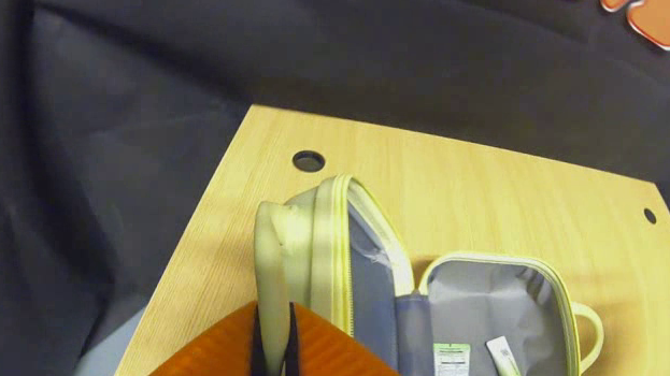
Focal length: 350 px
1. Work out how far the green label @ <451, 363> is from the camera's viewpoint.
0.360 m
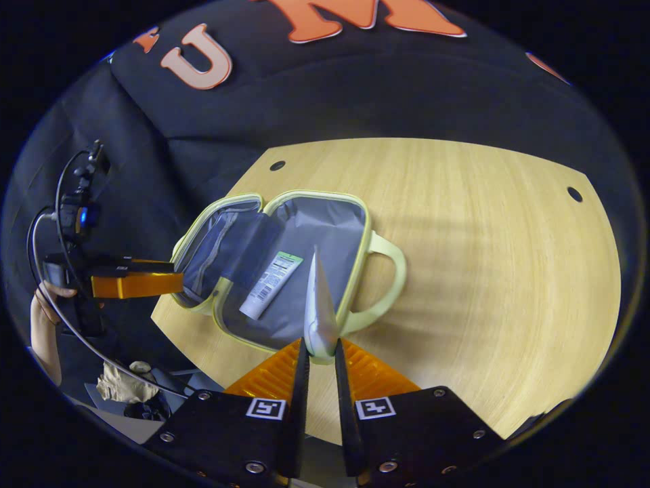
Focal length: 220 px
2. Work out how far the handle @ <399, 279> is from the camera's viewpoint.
0.281 m
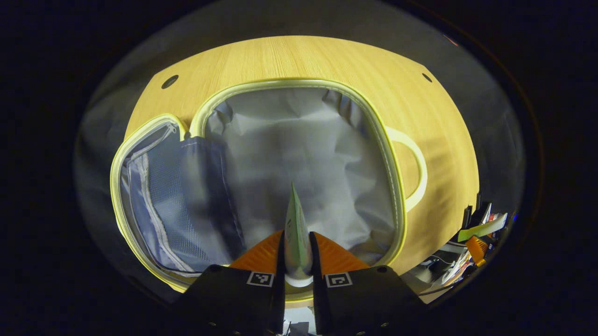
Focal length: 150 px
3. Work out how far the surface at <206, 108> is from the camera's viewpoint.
0.161 m
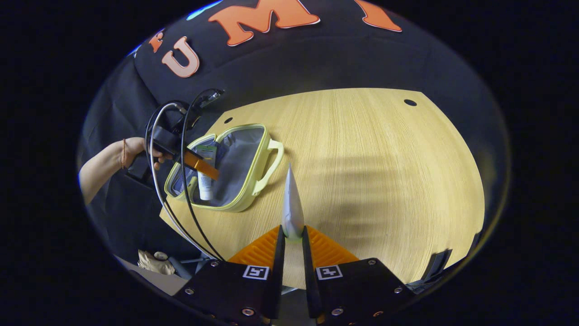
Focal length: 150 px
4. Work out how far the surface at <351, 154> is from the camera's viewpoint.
0.346 m
